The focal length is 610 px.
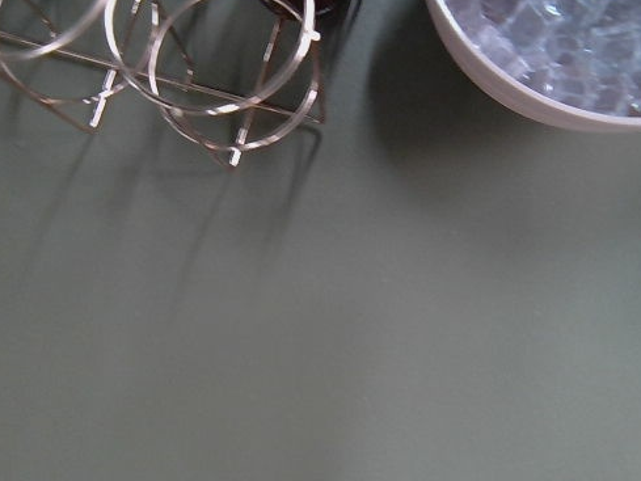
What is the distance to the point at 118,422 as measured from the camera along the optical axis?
356 millimetres

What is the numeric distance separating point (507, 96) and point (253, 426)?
227 mm

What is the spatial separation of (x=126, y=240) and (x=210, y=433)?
0.123 m

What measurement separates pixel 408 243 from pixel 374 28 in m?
0.135

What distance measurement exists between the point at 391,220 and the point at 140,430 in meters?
0.189

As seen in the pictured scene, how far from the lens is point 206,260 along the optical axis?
362 millimetres

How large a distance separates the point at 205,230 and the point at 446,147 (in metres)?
0.153

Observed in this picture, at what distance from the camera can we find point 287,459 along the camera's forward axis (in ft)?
1.143

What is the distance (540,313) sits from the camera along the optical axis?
349mm

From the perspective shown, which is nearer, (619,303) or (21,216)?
(619,303)

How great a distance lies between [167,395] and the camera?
0.356 metres

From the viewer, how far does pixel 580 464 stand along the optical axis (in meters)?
0.340

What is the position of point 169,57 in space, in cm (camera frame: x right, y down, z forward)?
(-9.3, -11.3, 37.8)

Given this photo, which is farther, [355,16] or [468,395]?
[355,16]

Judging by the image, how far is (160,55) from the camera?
1.241 feet

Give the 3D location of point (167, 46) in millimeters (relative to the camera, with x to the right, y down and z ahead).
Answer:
(-95, -120, 379)

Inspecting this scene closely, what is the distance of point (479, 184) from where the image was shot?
35.9 cm

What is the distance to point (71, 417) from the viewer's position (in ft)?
1.173

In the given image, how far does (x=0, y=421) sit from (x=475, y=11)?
349 mm

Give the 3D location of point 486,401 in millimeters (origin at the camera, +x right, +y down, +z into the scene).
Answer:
(96, 93, 346)
